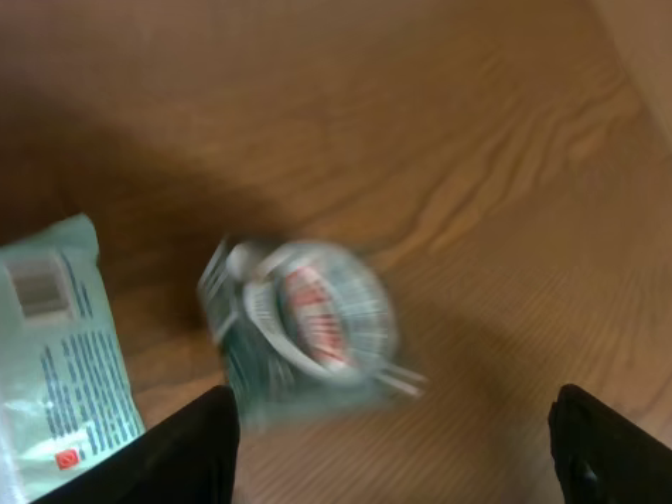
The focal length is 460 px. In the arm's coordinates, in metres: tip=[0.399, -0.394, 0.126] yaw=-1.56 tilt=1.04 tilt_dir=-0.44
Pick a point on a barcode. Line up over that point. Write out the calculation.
Barcode: at (37, 278)
Where the gripper would land: (205, 433)
Gap right in the image ~ -0.070 m
Gap up in the image ~ 0.045 m
Image right, in the arm's axes = (cos(yaw), sin(yaw)) = (cos(-1.56), sin(-1.56)) = (0.011, -1.000)
Image up, in the arm's axes = (-sin(yaw), cos(yaw)) = (1.000, 0.011)
Move = gap right * image right + gap up * image up = -0.070 * (0.011, -1.000) + 0.045 * (1.000, 0.011) = (0.044, 0.070) m
New position = tip + move = (0.399, -0.394) + (0.044, 0.070) = (0.443, -0.324) m
Distance to move = sqrt(0.044**2 + 0.070**2) = 0.083 m
Lined up before the move (within 0.02 m)? 0.083 >= 0.02, so no
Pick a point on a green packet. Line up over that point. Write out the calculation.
Green packet: at (37, 416)
Where the gripper would land: (205, 433)
Gap right in the image ~ -0.058 m
Gap up in the image ~ 0.002 m
Image right, in the arm's axes = (cos(yaw), sin(yaw)) = (cos(-1.56), sin(-1.56)) = (0.011, -1.000)
Image up, in the arm's axes = (-sin(yaw), cos(yaw)) = (1.000, 0.011)
Move = gap right * image right + gap up * image up = -0.058 * (0.011, -1.000) + 0.002 * (1.000, 0.011) = (0.001, 0.058) m
New position = tip + move = (0.399, -0.394) + (0.001, 0.058) = (0.400, -0.336) m
Distance to move = sqrt(0.001**2 + 0.058**2) = 0.058 m
Lined up before the move (within 0.02 m)? 0.058 >= 0.02, so no
